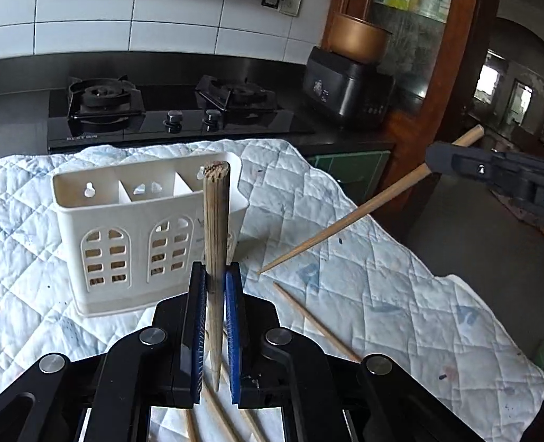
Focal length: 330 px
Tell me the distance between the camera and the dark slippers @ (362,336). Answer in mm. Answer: I'd need a view that shows the dark slippers, and this one doesn't.
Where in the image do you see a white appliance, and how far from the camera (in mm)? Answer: I can't answer that: there isn't a white appliance in the photo.
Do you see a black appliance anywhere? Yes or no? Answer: yes
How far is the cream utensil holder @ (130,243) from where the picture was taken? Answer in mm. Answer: It's about 263mm away.
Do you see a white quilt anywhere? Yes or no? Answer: yes
